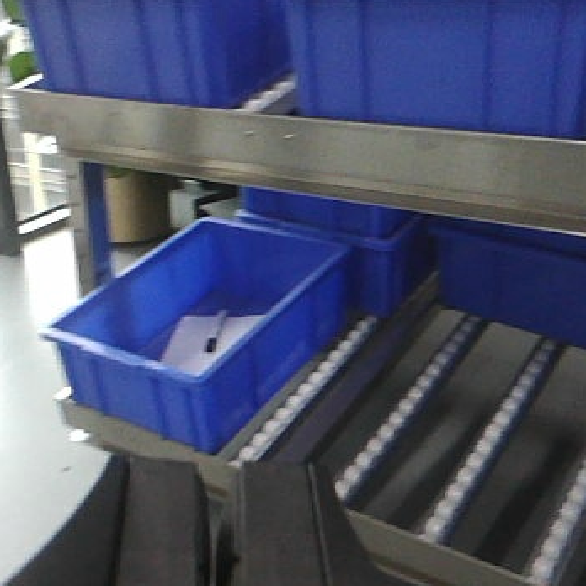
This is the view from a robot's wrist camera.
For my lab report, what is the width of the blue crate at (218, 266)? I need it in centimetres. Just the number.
51.3
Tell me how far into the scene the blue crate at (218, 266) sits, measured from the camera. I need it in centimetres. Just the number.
170.3
